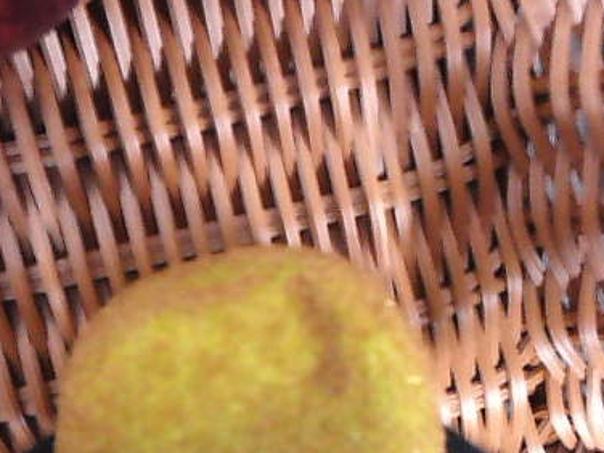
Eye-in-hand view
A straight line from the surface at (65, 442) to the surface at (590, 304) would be 8.8cm long.
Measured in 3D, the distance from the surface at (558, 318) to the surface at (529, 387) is 1.9cm.
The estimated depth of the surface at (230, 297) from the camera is 9.4cm.
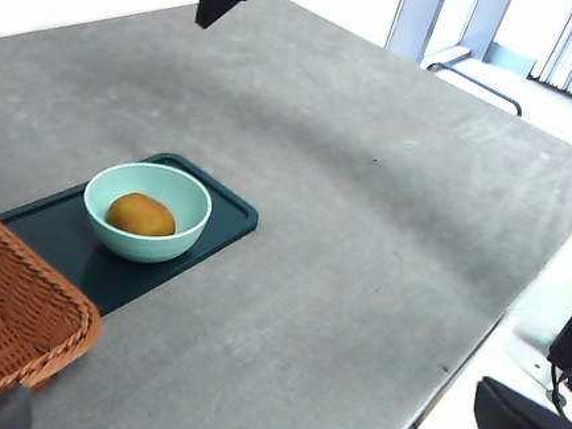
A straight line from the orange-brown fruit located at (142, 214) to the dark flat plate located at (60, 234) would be 9.3cm long.
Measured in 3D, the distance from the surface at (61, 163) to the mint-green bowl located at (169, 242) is 21.8cm.
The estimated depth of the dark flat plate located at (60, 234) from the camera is 59.1cm.
